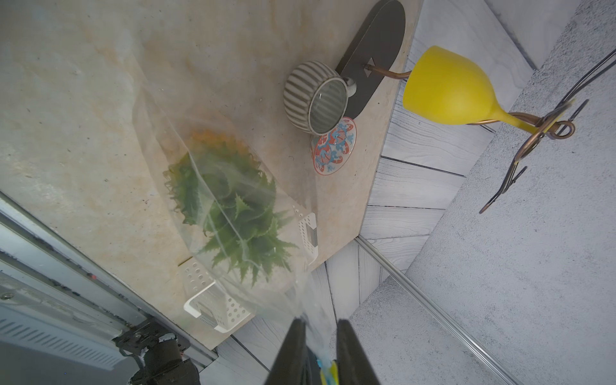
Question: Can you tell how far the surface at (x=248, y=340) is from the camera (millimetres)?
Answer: That's 809 mm.

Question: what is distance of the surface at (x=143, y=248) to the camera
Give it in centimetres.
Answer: It's about 35.3 cm away.

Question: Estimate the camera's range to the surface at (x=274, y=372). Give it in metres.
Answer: Somewhere near 0.066 m.

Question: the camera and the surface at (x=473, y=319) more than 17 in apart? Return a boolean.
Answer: true

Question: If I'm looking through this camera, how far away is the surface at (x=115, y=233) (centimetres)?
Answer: About 31.3 cm from the camera.

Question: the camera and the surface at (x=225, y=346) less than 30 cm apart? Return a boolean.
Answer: false

